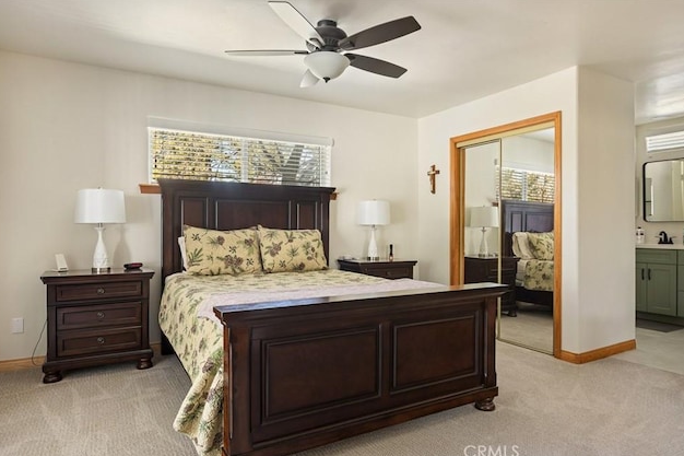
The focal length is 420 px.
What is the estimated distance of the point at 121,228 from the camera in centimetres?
377

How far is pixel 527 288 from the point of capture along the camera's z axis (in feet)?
13.6

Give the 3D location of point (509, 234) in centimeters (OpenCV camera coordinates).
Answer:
(170, 7, 428)

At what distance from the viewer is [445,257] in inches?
199

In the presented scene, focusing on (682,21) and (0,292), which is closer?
(682,21)

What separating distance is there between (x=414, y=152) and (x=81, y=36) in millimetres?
3704

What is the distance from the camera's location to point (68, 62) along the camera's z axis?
11.8ft

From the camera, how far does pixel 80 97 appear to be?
3637 millimetres

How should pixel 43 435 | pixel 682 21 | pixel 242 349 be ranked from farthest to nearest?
pixel 682 21 > pixel 43 435 > pixel 242 349

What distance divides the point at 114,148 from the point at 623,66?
4.47 metres

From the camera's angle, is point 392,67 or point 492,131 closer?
point 392,67

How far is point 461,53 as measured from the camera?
3.34m

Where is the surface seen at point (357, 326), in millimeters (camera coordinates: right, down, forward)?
(81, 500, 2150)

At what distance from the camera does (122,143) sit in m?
3.79

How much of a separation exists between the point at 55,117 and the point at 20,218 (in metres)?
0.88

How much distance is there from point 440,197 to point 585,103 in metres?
1.85

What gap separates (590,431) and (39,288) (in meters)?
4.08

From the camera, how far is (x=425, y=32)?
9.80 ft

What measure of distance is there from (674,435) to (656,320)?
3701mm

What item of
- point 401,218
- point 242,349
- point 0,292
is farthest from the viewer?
point 401,218

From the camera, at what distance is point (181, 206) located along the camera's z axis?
3.90 metres

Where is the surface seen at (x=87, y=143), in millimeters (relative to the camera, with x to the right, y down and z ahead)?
(-2194, -727, 3660)

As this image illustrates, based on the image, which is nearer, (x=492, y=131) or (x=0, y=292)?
(x=0, y=292)
